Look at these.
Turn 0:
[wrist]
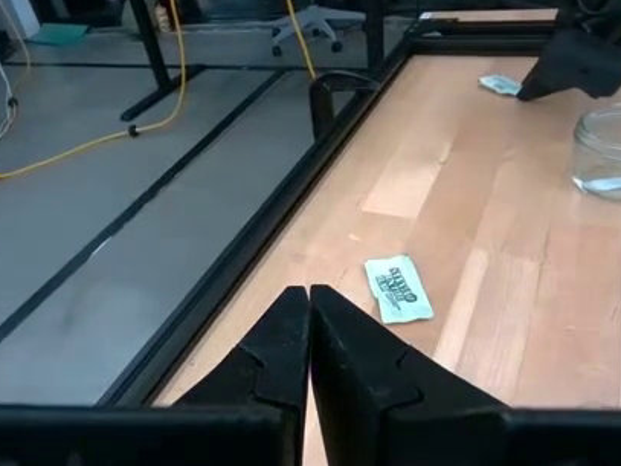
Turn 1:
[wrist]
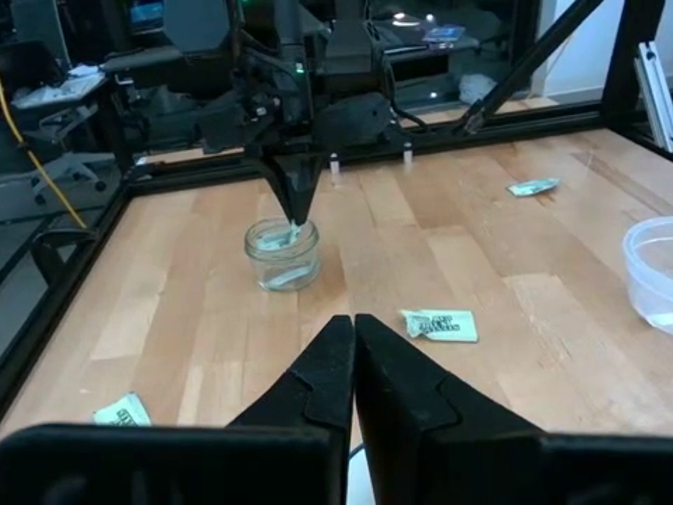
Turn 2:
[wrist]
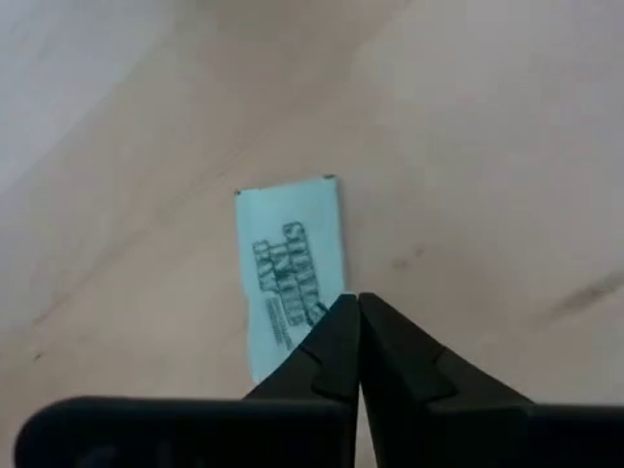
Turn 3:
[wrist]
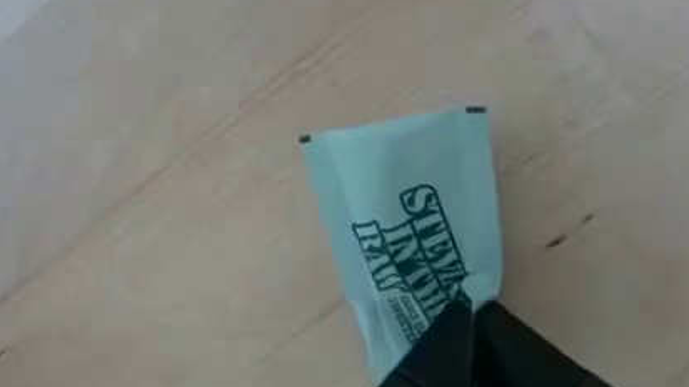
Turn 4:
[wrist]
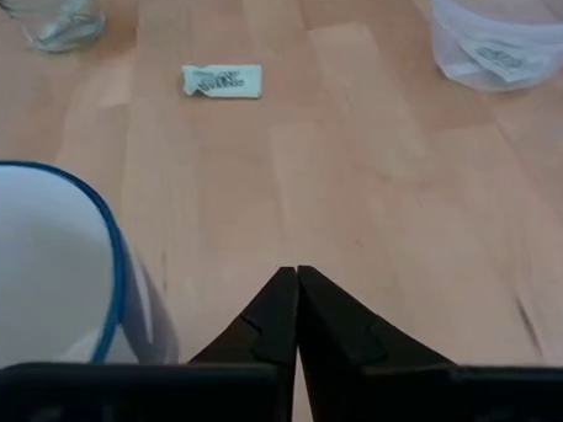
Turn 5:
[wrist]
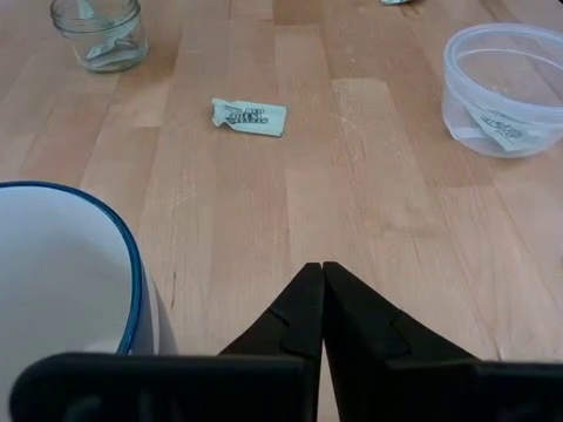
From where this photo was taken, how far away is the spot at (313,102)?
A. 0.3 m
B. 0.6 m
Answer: A
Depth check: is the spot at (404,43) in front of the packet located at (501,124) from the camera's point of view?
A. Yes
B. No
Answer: B
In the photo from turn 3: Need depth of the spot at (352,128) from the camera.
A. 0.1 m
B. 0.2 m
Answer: A
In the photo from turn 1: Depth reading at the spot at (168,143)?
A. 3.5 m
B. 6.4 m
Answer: A
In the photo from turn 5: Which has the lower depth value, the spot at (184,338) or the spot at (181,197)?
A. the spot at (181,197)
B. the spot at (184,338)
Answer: B
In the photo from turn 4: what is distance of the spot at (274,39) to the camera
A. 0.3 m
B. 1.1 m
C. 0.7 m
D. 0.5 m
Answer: A
